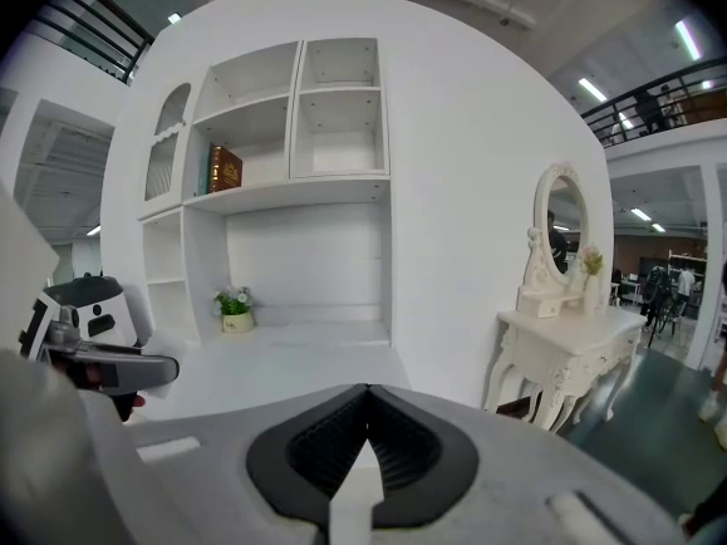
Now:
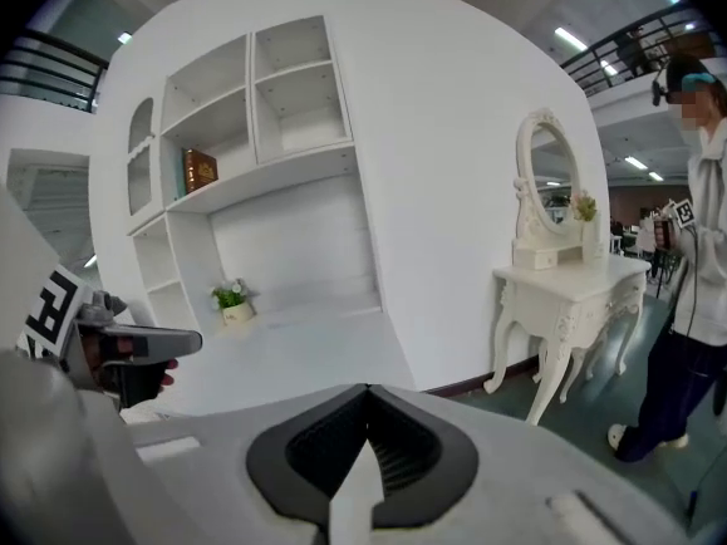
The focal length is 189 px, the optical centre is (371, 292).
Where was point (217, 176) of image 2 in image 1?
[241, 179]
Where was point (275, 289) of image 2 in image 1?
[281, 304]
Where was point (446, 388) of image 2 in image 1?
hidden
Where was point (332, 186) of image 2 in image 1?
[355, 211]
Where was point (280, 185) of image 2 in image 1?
[304, 201]
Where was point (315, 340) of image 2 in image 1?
[322, 369]
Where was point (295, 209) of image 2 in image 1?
[315, 227]
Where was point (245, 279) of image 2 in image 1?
[251, 289]
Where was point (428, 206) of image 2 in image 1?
[445, 245]
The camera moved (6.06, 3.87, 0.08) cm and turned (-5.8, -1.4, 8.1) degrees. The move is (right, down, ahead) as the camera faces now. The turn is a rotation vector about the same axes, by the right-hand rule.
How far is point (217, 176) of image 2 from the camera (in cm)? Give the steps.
Same point in image 1: (241, 179)
Lens distortion: too large to triangulate
Depth by eye ~ 61.9 cm
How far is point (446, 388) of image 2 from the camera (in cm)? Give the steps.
Same point in image 1: hidden, so can't triangulate
Depth by eye ~ 105.9 cm
